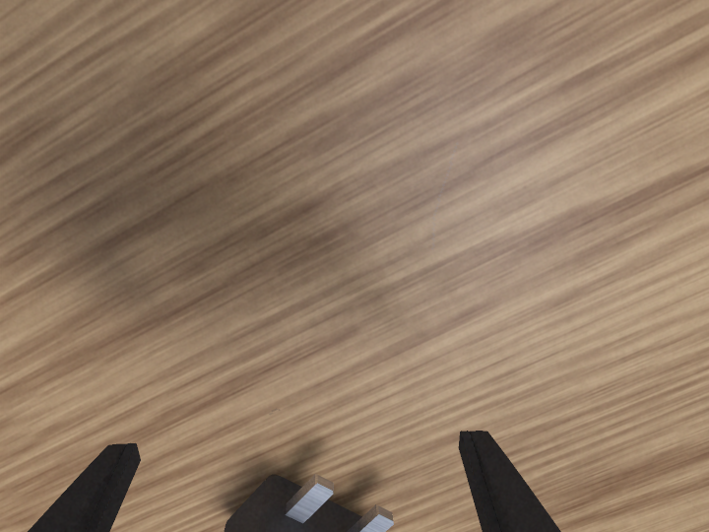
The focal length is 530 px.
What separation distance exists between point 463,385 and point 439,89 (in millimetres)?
82

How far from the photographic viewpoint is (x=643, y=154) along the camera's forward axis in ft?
0.40

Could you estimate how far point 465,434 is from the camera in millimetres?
109

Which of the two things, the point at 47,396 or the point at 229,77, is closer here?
the point at 229,77

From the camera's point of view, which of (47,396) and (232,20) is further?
(47,396)

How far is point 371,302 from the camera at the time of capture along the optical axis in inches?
5.44

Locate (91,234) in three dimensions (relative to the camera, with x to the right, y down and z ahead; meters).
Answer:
(-0.063, -0.007, 0.127)

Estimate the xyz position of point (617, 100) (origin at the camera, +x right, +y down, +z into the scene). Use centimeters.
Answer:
(5.8, -3.7, 11.7)

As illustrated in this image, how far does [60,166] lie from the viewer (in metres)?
0.12

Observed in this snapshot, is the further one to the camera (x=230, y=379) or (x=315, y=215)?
(x=230, y=379)

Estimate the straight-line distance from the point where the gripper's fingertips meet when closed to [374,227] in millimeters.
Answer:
53

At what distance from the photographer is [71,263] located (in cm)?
13.0

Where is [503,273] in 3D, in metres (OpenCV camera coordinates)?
(0.038, 0.002, 0.136)

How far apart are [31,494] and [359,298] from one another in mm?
123

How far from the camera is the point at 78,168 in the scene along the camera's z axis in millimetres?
120

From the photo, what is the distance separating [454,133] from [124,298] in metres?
0.09

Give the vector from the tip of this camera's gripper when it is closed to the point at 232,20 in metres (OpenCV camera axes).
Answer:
(-0.013, -0.087, -0.003)

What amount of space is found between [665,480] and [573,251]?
94mm

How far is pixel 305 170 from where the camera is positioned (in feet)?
0.40

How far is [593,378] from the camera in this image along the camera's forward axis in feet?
0.50

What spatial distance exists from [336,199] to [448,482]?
0.10 meters

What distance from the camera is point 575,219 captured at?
0.425 ft
